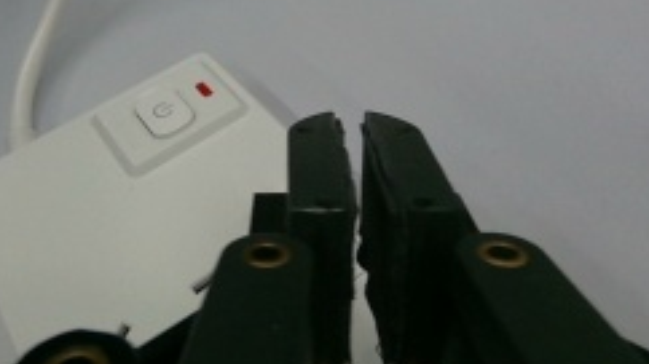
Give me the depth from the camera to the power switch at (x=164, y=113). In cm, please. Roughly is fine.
The camera is 17 cm from the power switch at (x=164, y=113).
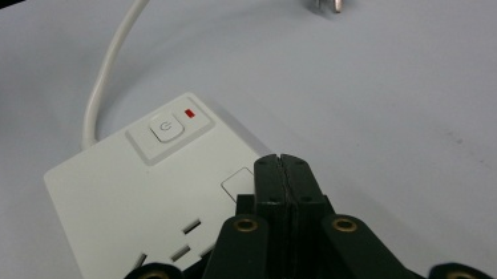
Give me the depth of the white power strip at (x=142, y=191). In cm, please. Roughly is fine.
The camera is 12 cm from the white power strip at (x=142, y=191).
